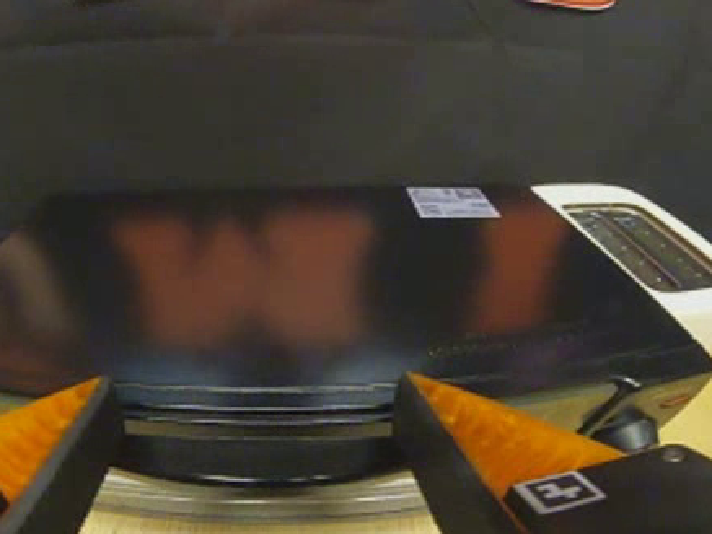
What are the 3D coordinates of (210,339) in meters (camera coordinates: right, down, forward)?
(-0.061, 0.037, 0.222)

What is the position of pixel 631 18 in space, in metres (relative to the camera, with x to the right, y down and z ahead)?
(0.473, -0.433, 0.697)

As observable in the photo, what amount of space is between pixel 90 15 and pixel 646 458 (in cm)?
79.5

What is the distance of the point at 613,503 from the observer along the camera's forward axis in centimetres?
8.7

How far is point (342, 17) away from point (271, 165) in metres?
0.269

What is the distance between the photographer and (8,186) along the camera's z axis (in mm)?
721

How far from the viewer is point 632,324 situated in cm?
24.6

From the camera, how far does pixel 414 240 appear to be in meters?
0.316

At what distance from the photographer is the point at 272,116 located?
72.0 centimetres

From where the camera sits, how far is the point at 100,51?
24.74 inches

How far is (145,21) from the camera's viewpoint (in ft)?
2.021

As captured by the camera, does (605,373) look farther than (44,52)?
No

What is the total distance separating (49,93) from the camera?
0.650 metres

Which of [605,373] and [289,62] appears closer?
[605,373]

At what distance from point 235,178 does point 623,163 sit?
65.9 centimetres

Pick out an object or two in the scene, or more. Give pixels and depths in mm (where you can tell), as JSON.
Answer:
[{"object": "white sticker", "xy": [453, 202]}, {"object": "white toaster", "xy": [660, 254]}, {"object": "black toaster oven", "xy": [277, 288], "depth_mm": 261}]

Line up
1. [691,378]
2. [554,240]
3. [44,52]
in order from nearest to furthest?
[691,378] → [554,240] → [44,52]

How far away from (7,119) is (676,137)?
44.97 inches
